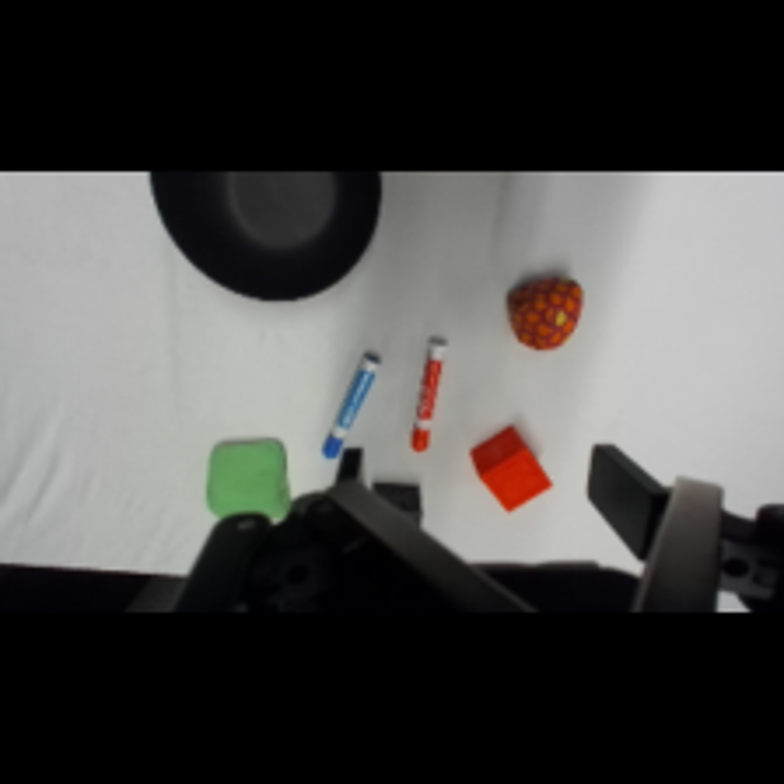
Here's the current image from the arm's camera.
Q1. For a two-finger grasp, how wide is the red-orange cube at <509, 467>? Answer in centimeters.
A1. 6.1 cm

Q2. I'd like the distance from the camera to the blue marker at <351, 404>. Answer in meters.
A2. 0.438 m

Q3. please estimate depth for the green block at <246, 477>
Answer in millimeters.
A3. 453 mm

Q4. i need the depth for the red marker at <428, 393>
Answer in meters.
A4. 0.434 m

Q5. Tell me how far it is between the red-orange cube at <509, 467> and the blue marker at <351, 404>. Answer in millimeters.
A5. 174 mm

